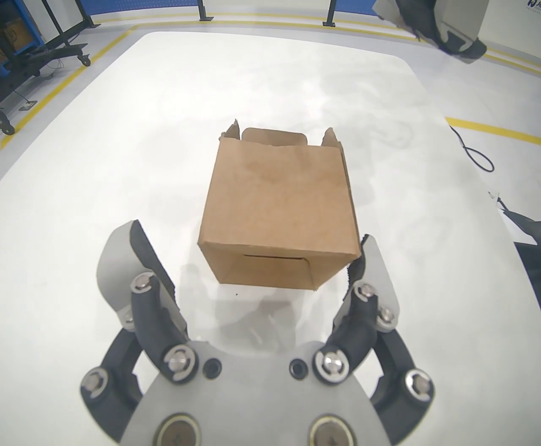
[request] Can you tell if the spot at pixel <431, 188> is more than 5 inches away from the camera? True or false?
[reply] True.
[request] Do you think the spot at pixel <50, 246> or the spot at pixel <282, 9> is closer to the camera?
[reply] The spot at pixel <50, 246>.
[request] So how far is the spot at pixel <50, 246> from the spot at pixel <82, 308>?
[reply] 2.9 inches.
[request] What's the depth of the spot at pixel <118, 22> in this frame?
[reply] 91.7 inches.
